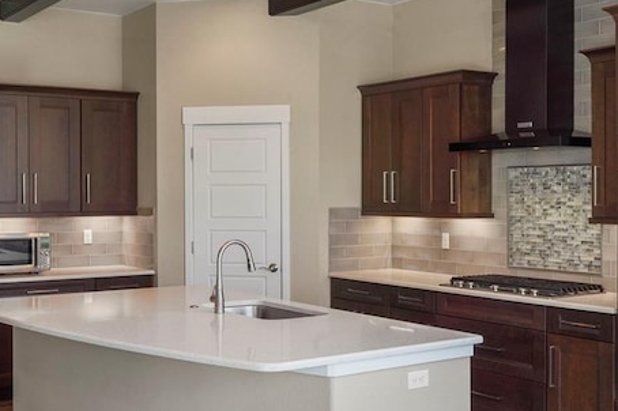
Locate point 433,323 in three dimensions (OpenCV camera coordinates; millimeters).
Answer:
(807, 764, 5858)

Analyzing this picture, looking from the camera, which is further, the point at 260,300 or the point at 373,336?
the point at 260,300

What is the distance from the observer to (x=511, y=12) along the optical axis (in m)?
5.80

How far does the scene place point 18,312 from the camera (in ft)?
14.1

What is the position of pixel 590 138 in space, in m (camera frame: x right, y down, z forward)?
(1.69, -0.40, 5.47)

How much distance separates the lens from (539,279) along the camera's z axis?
5854mm

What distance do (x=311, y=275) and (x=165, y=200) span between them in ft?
4.07

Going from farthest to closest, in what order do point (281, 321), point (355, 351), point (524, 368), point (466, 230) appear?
point (466, 230) → point (524, 368) → point (281, 321) → point (355, 351)

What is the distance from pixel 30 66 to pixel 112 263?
169 cm

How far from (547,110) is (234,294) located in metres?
2.24

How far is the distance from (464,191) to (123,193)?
268cm

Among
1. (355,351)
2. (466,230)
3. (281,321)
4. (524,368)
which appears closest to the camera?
(355,351)

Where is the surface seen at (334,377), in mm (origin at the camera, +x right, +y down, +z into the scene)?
(92, 631, 3299)

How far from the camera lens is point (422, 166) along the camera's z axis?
642cm

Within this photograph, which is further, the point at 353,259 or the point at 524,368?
the point at 353,259

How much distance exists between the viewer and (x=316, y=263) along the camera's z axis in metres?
6.78

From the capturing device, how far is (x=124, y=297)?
491cm

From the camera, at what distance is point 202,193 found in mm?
6813

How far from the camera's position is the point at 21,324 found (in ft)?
13.0

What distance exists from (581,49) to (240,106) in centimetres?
250

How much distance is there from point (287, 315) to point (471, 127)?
7.67 ft

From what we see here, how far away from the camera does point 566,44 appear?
564 cm
